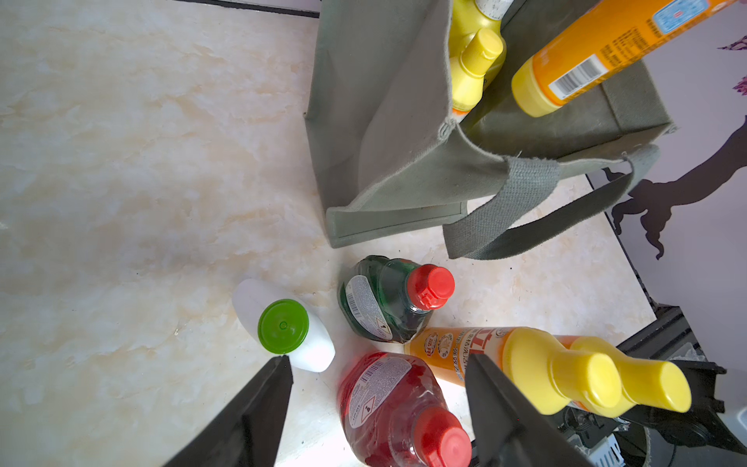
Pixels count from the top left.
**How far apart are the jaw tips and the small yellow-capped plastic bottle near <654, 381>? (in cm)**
About 20.5 centimeters from the small yellow-capped plastic bottle near <654, 381>.

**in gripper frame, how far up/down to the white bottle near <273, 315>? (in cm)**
In the tool frame, the vertical correction needed to align with the white bottle near <273, 315> is 2.1 centimeters down.

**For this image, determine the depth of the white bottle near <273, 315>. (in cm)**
About 14.7 centimeters.

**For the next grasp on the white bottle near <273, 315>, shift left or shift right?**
Left!

